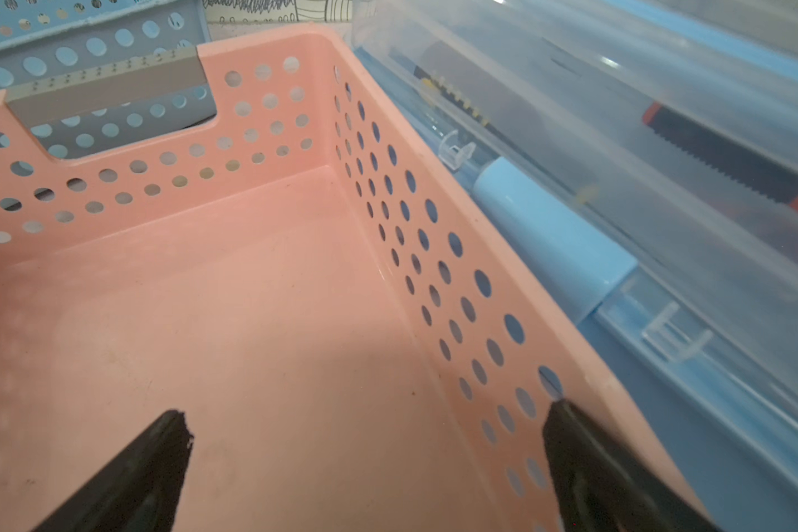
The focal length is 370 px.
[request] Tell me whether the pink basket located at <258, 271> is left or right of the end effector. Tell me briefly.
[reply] From what I can see, left.
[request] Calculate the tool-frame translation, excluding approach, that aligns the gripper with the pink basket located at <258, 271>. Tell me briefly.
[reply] Move 0.056 metres left and 0.026 metres down.
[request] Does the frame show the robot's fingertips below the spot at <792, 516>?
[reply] No.
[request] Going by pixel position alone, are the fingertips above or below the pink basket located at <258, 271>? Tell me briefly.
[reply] The fingertips appear below the pink basket located at <258, 271> in the picture.
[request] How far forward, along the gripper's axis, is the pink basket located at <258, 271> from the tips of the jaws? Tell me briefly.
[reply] Around 0.102 metres forward.
